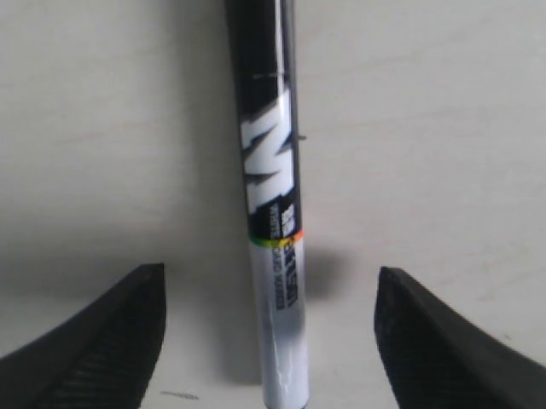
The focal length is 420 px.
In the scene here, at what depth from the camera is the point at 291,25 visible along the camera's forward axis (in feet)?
0.263

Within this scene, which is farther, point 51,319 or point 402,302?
point 51,319

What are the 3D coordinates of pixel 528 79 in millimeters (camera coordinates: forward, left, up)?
(98, -59, 24)

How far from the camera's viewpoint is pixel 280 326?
0.357 feet

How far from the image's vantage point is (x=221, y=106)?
0.322ft

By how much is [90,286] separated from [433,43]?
0.109 metres

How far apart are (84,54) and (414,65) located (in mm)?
73

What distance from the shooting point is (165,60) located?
0.307ft

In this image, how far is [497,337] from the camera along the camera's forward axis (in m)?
0.132

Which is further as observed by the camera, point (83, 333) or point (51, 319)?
point (51, 319)

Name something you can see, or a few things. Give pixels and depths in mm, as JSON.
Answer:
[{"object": "marker", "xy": [273, 255], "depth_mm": 99}]

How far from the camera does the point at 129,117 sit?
9.9 cm

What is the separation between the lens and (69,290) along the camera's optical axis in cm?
12.0

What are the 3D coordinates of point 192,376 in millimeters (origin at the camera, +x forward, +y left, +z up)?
(137, 26, -62)

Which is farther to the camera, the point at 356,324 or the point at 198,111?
the point at 356,324

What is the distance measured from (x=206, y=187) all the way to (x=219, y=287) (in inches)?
1.28

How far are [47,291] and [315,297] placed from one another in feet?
0.251

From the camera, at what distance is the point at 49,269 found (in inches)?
4.60
